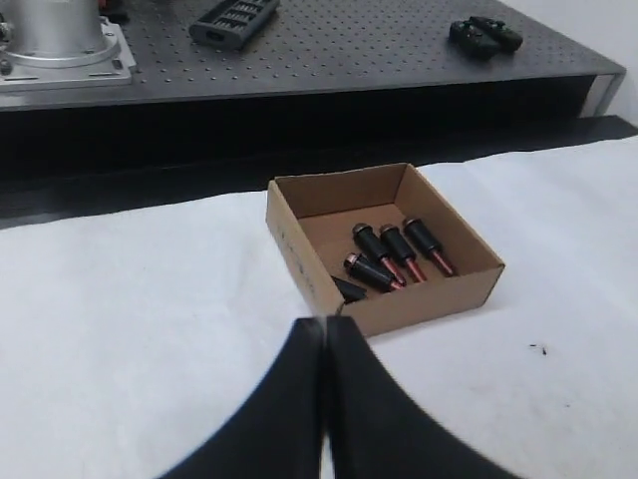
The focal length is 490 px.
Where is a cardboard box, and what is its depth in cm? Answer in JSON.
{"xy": [313, 214], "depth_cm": 50.3}
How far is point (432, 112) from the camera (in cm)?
67.2
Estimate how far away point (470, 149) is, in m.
0.679
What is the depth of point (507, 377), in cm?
38.7
